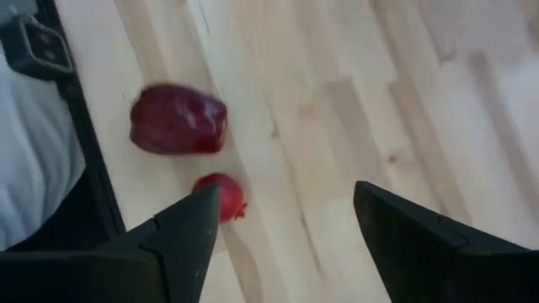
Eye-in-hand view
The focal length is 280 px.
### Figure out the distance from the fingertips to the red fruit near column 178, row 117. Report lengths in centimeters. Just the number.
15.4

